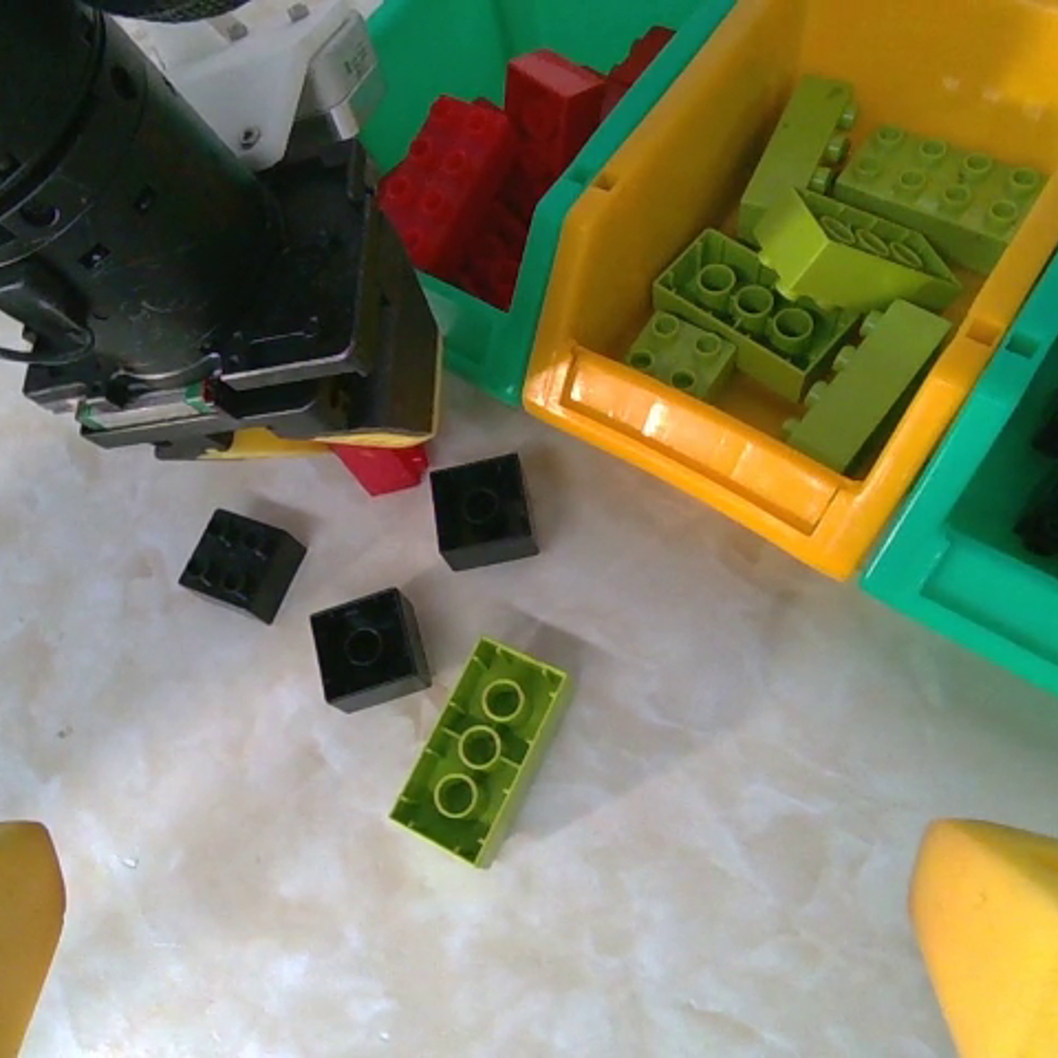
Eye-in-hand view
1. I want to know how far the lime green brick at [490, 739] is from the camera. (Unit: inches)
10.8in
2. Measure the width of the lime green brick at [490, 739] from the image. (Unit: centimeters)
3.4cm
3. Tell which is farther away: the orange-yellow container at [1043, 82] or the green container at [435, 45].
the green container
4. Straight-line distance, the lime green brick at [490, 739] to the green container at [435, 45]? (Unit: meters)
0.266m
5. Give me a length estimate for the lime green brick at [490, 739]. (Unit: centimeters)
6.3cm
